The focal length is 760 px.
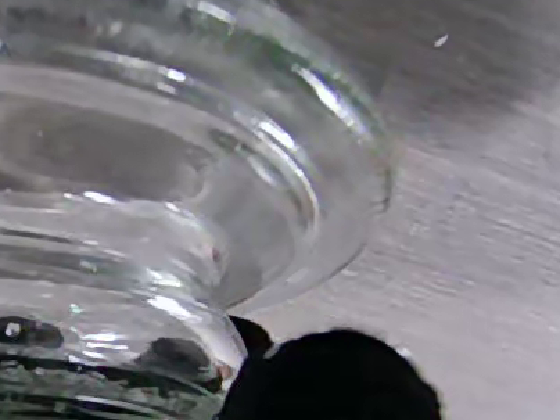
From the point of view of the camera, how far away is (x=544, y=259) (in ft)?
0.494

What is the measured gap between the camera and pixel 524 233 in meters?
0.142

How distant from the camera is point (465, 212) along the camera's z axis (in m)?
0.137

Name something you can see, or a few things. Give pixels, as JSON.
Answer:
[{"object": "glass lid", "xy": [2, 168]}]

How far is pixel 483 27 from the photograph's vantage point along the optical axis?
0.326ft
